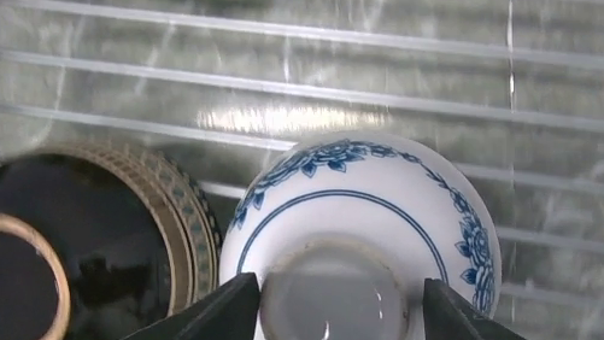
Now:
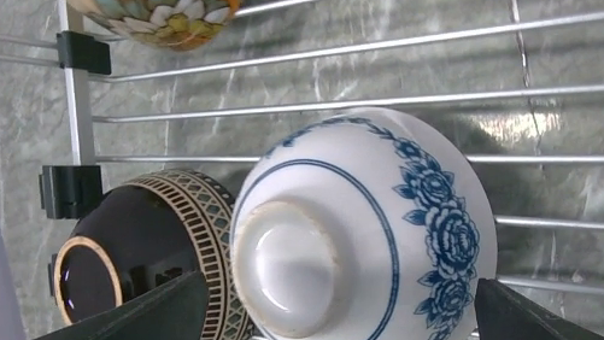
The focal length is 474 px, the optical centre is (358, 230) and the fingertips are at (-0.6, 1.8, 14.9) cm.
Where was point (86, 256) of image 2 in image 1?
[11, 244]
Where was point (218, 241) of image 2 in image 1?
[188, 233]
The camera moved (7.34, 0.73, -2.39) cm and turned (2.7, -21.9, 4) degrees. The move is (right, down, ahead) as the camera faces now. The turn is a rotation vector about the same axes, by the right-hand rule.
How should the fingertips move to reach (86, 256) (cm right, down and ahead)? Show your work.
Match in image 1: (11, 244)
Lens distortion: small
With the camera's turn undone = (11, 244) rotated by (-2.7, 21.9, -4) degrees = (239, 277)
Disparity in x = 239 - 86 = 153 px
Pixels from centre = 239 - 358 = -119 px
Depth = (focal length × move right - pixels from centre × move ahead) / disparity = (474 × 7.34 - (-119) × (-2.39)) / 153 = (3479.16 - 284.41) / 153 = 3194.75 / 153 = 20.9 cm
Right of the camera ≈ -12.2 cm
Down from the camera ≈ 1.1 cm
Offset = (right, down, depth) - fingertips = (-12.2, 1.1, 20.9) - (-0.6, 1.8, 14.9) = (-11.6, -0.7, 6.0) cm
Between the fingers? no
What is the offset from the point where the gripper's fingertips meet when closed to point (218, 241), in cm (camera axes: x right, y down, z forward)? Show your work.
Match in image 1: (188, 233)
Lens distortion: small
With the camera's turn undone = (188, 233) rotated by (-2.7, 21.9, -4) degrees = (377, 260)
Disparity in x = 377 - 218 = 159 px
Pixels from centre = 377 - 358 = 19 px
Depth = (focal length × move right - pixels from centre × move ahead) / disparity = (474 × 7.34 - 19 × (-2.39)) / 159 = (3479.16 - (-45.41)) / 159 = 3524.57 / 159 = 22.2 cm
Right of the camera = (x - centre x) × depth / focal length = (218 - 358) × 22.2 / 474 = -6.6 cm
Down from the camera = (y - centre y) × depth / focal length = (241 - 230) × 22.2 / 474 = 0.5 cm
Offset = (right, down, depth) - fingertips = (-6.6, 0.5, 22.2) - (-0.6, 1.8, 14.9) = (-6.0, -1.3, 7.3) cm
Between the fingers? no
